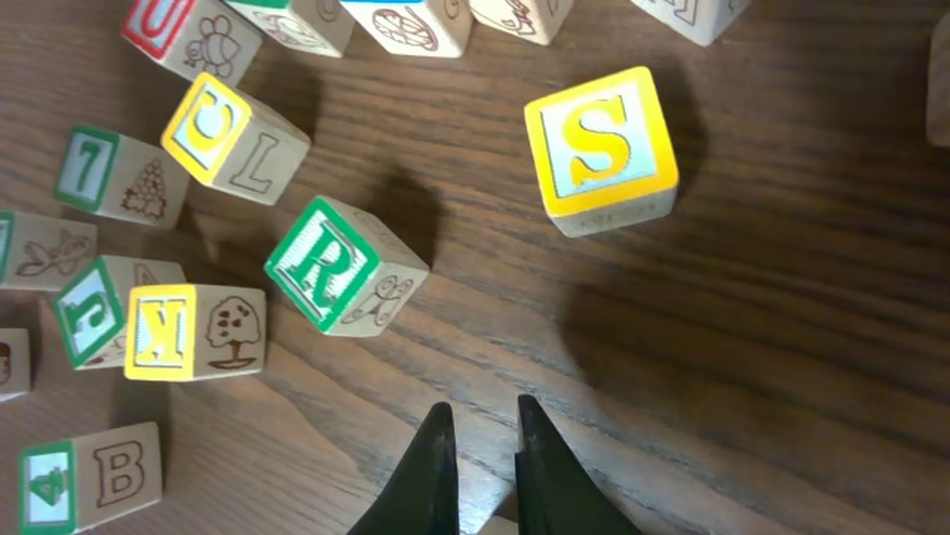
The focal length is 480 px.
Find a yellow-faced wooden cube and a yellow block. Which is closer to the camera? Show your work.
Yellow-faced wooden cube: pixel (601, 147), depth: about 11.1 cm
Yellow block: pixel (164, 305), depth: about 15.3 cm
Comparison: 11.1 < 15.3
Closer to the camera: yellow-faced wooden cube
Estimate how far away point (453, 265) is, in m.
0.153
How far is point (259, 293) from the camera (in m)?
0.174
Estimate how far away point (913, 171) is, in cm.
11.4
